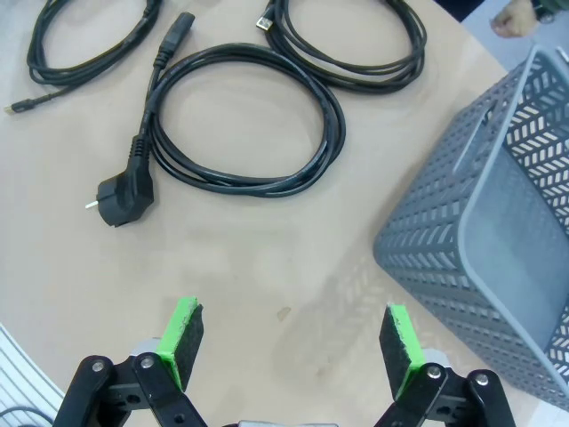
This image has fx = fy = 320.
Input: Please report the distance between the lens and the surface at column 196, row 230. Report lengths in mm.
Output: About 243 millimeters
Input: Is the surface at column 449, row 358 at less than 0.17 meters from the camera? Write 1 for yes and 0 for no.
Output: 0
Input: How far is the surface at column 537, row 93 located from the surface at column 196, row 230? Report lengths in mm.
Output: About 328 millimeters
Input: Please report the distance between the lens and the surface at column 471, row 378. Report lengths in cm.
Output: About 8.0 centimeters
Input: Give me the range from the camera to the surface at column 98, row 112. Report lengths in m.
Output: About 0.240 meters
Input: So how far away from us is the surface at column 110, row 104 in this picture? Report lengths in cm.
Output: About 24.3 centimeters
